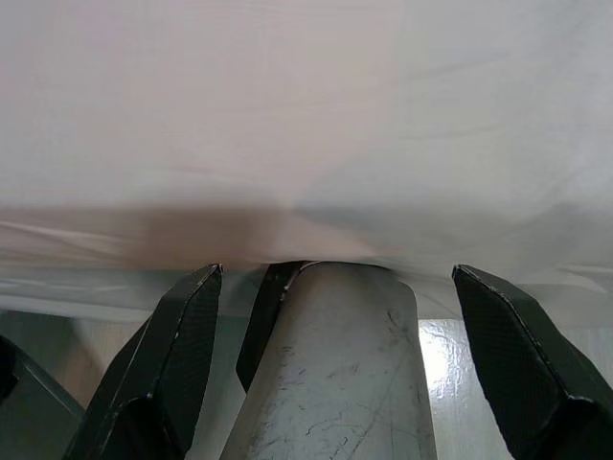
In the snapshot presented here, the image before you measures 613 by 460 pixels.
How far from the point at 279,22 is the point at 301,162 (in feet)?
0.128

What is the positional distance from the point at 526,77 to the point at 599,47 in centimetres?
1.8

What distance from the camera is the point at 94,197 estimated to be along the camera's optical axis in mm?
134

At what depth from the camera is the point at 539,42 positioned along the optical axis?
3.97 inches

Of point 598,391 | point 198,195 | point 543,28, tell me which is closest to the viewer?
point 598,391

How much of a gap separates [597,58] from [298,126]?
0.081m

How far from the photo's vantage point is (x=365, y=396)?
0.123 metres

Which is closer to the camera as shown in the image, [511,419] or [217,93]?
[511,419]

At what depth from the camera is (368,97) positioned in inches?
4.23

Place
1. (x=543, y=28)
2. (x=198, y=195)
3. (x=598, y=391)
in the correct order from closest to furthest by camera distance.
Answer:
(x=598, y=391) < (x=543, y=28) < (x=198, y=195)

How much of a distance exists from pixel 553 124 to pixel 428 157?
3.5 cm

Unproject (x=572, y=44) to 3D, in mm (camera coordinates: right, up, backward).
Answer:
(69, 47, -100)

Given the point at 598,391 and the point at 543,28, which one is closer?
the point at 598,391

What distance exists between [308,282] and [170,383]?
0.097 metres

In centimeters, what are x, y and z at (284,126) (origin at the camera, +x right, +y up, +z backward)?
(-0.6, 2.9, -11.4)

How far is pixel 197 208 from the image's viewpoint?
5.29 inches

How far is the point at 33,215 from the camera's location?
14.0cm

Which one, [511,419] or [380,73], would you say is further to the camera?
[380,73]

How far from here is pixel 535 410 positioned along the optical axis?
7.2 cm

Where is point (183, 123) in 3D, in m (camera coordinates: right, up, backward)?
(-0.037, 0.031, -0.117)

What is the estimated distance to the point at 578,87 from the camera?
105 millimetres

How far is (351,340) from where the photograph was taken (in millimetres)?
139

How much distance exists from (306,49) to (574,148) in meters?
0.082
